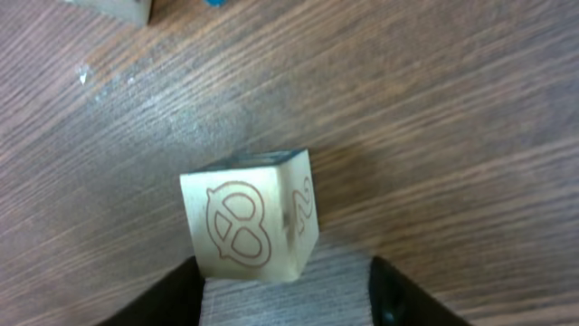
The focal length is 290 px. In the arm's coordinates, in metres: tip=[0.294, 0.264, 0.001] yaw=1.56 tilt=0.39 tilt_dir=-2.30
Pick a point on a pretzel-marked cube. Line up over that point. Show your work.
Pretzel-marked cube: pixel (249, 217)
Spot straight below the gripper: (295, 254)
Error right in the picture: about -0.003 m
Error up in the picture: about 0.025 m
Picture right, in the arm's axes = (cos(yaw), sin(yaw)) = (cos(1.56), sin(1.56)) = (0.011, 1.000)
Picture up, in the arm's axes = (-sin(yaw), cos(yaw)) = (-1.000, 0.011)
Move = error right * picture right + error up * picture up = -0.003 * (0.011, 1.000) + 0.025 * (-1.000, 0.011) = (-0.025, -0.003) m
Goal = tip + move = (0.294, 0.264) + (-0.025, -0.003) = (0.269, 0.261) m
Distance to move = sqrt((-0.025)^2 + (-0.003)^2) = 0.025 m
Lined up to begin with (within 0.02 m)? 0.025 >= 0.02, so no
